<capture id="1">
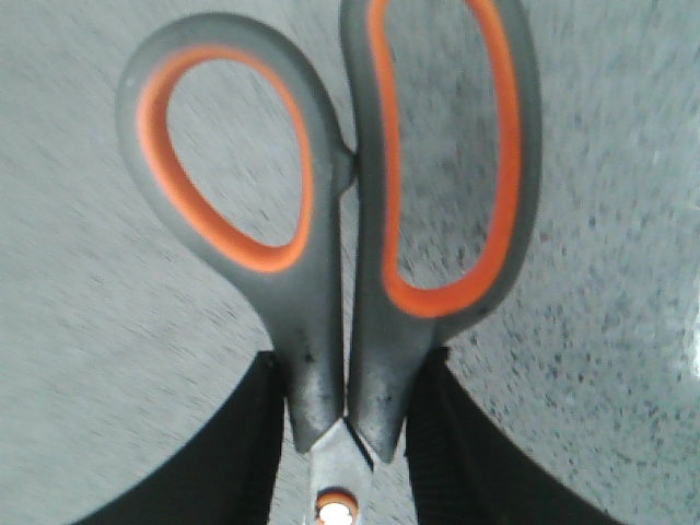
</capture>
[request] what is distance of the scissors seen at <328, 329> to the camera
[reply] 10.0 cm
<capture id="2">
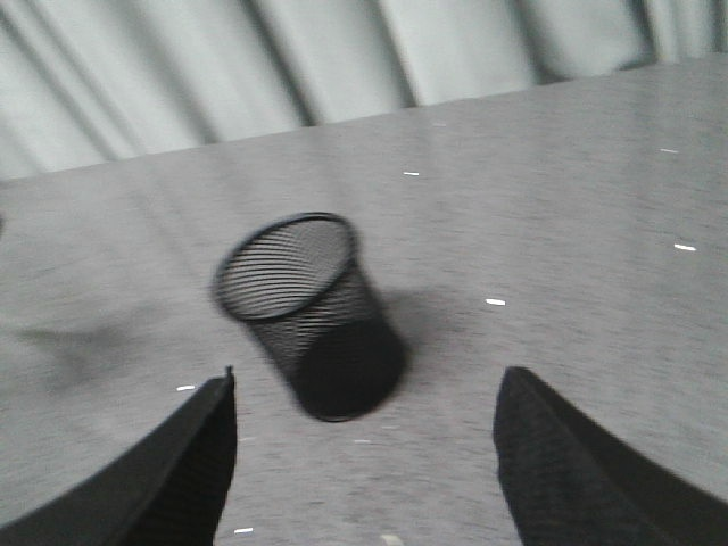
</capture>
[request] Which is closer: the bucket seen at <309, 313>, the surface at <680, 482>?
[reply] the surface at <680, 482>
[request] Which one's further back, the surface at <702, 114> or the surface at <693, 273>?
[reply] the surface at <702, 114>
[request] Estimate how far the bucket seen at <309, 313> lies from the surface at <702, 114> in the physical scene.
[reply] 36.9 cm
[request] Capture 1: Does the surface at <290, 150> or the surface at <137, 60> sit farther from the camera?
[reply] the surface at <290, 150>
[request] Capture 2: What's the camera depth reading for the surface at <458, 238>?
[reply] 43.2 cm
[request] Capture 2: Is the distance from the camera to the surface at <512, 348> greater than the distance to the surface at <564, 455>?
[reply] yes
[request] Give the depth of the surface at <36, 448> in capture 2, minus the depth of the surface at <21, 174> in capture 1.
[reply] 7.3 cm
